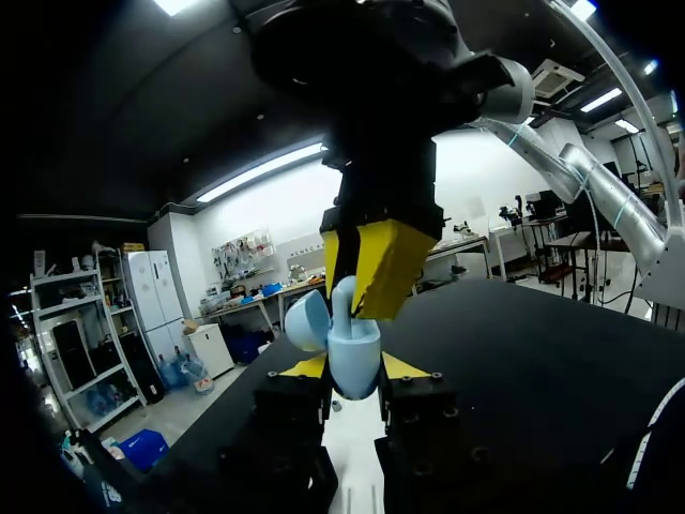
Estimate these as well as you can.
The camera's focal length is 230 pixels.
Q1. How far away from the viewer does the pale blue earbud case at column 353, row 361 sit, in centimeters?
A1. 8.6 centimeters.

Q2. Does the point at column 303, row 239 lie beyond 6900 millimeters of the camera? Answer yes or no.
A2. No.

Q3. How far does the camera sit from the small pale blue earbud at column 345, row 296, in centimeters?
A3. 8.6 centimeters.

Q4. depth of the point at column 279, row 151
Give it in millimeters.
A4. 2735 millimeters.

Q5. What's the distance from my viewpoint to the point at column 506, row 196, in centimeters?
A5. 293.0 centimeters.

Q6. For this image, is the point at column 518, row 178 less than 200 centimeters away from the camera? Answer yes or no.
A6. No.

